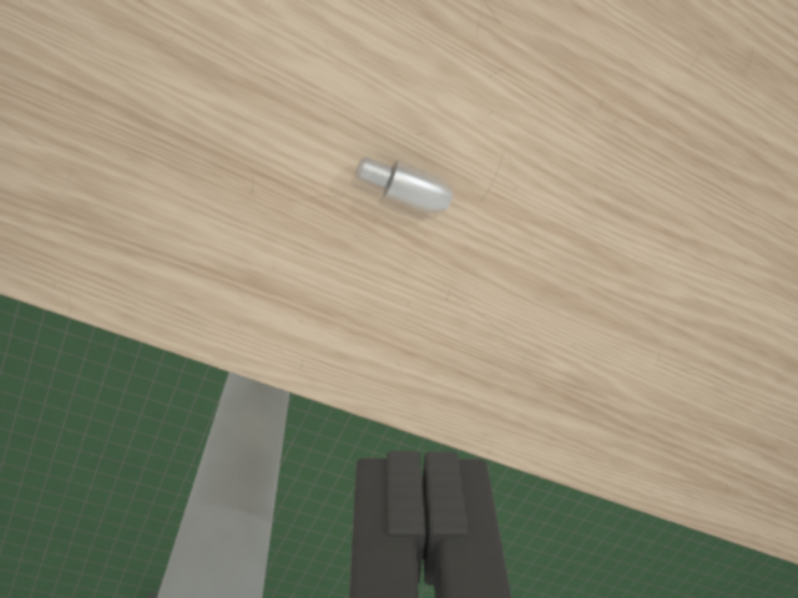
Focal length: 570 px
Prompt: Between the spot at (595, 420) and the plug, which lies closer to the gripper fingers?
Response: plug

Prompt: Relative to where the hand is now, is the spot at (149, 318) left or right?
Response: left

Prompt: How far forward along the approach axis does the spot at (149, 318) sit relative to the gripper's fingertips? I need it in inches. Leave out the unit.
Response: 5.3

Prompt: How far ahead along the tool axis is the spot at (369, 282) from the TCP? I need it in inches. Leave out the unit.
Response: 5.7

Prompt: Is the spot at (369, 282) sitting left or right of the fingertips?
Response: left

